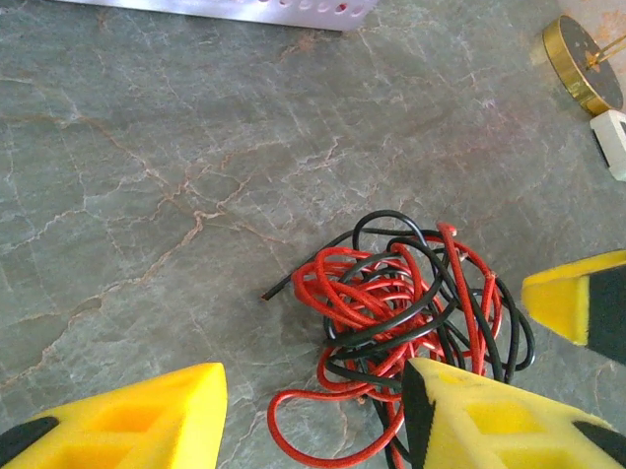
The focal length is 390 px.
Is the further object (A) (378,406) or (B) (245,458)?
(A) (378,406)

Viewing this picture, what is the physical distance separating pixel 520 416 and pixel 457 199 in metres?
0.241

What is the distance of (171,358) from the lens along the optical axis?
15.1 cm

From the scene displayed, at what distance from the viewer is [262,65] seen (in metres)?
0.230

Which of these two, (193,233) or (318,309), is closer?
(318,309)

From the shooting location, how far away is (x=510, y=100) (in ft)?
1.309

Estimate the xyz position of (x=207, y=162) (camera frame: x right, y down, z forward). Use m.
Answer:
(-0.052, -0.035, 0.189)

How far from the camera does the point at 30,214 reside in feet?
0.465

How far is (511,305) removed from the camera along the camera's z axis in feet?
0.592

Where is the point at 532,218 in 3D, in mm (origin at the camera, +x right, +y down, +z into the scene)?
(193, -14, 341)

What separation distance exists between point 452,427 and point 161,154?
16.3 cm

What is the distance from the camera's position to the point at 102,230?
15.3 centimetres

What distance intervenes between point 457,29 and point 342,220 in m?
0.291

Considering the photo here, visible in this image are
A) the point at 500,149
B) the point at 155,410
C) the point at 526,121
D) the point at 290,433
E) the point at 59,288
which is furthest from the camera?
the point at 526,121

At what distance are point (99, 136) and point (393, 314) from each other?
144 millimetres

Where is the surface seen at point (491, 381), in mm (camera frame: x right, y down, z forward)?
(35, 29, 77)

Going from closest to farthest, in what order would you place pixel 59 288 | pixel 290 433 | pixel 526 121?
pixel 59 288 → pixel 290 433 → pixel 526 121

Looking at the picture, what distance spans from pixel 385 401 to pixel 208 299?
93 millimetres

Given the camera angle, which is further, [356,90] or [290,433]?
[356,90]

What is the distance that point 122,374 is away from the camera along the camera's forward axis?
14.1 centimetres

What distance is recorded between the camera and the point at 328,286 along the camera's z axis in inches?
5.58

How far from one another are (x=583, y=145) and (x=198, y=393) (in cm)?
54.1

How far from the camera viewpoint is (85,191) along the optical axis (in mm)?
155
